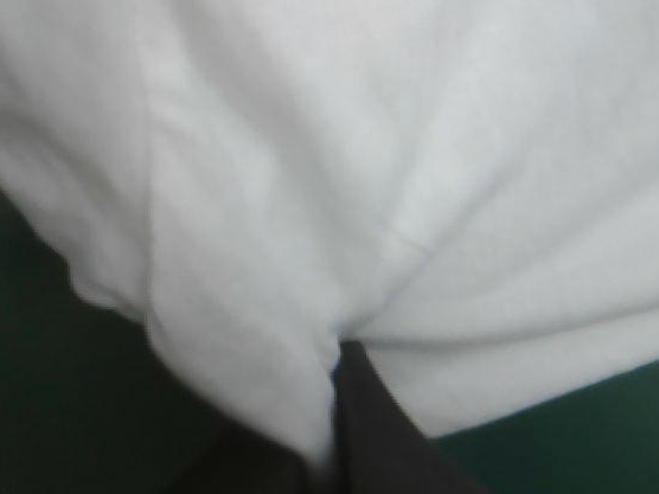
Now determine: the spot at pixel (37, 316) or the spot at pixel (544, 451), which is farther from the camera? the spot at pixel (544, 451)
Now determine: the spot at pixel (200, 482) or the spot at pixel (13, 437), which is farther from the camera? the spot at pixel (13, 437)
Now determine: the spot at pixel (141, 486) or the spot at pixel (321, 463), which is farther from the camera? the spot at pixel (141, 486)
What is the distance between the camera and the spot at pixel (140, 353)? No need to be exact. 99 mm
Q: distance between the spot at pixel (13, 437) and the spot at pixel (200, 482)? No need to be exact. 52 mm
